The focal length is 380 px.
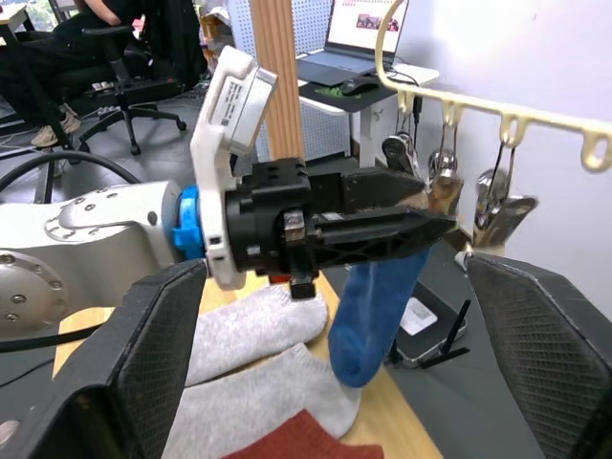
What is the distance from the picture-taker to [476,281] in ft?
0.34

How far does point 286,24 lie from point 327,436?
0.34 metres

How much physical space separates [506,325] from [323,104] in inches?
35.21

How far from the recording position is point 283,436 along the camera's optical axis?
0.902 ft

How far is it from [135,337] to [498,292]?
0.08 meters

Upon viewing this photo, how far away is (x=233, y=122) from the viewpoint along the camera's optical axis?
170 millimetres

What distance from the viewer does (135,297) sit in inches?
2.98

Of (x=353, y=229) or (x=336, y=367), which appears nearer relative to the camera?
(x=353, y=229)

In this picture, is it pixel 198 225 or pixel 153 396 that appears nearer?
pixel 153 396

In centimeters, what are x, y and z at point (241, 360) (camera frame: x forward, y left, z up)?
(33.4, 5.8, -12.0)

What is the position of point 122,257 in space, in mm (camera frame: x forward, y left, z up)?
(174, 86, -14)

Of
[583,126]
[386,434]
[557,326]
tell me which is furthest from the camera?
[386,434]

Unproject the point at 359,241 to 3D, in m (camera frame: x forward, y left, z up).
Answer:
(0.174, -0.025, -0.007)

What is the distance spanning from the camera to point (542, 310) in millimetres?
73

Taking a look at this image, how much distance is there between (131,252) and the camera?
0.17m

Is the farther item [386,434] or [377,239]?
[386,434]

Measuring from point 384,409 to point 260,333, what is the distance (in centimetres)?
12.8

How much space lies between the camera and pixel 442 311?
1064 mm

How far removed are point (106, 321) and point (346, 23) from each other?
1.31m

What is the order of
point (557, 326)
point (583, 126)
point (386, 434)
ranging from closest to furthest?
1. point (557, 326)
2. point (583, 126)
3. point (386, 434)

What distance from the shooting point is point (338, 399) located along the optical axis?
0.30m

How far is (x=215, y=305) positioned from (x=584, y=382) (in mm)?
367

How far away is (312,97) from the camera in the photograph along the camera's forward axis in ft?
3.13
